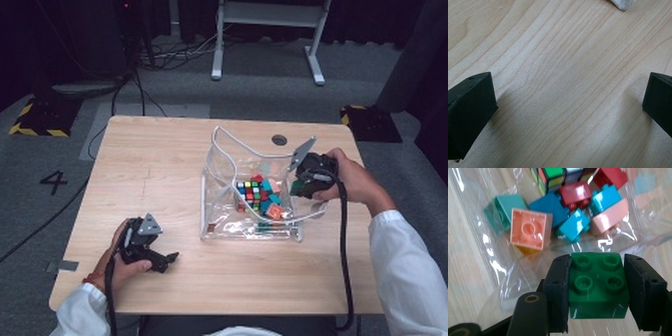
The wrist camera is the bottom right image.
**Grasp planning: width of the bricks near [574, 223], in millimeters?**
Approx. 20 millimeters.

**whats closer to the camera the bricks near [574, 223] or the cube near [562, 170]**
The cube.

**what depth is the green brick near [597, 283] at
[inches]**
Approx. 3.6 inches.

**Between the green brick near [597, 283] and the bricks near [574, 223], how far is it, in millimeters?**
Approx. 103 millimeters.

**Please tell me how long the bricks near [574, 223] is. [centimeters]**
Approx. 3.2 centimeters.

